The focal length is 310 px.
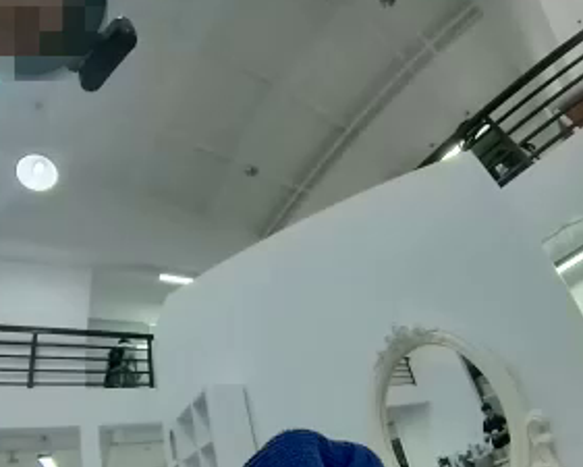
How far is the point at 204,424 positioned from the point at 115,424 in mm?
2191

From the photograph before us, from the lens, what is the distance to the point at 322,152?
5.252 meters

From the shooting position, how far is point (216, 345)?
7.107 feet

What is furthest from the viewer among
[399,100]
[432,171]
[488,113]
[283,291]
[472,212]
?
[399,100]

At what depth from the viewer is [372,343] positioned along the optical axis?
3.497 ft

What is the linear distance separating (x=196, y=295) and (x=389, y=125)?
3.772 m

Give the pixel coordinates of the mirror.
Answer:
(442, 424)

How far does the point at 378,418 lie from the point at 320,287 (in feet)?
2.128

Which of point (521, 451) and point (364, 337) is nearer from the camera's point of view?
point (521, 451)

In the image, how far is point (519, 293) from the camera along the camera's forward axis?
2.390ft

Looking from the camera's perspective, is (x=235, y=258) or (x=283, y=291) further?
(x=235, y=258)

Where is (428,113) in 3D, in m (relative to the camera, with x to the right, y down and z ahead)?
(1.967, -1.915, 4.683)

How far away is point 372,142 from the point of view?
5.009 meters

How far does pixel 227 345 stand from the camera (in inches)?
79.67

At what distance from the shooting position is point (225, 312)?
2.186 meters

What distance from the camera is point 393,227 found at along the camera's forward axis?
46.84 inches

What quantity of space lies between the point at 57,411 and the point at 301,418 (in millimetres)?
3209

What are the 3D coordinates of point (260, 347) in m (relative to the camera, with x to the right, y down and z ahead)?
(-0.186, 0.624, 1.680)
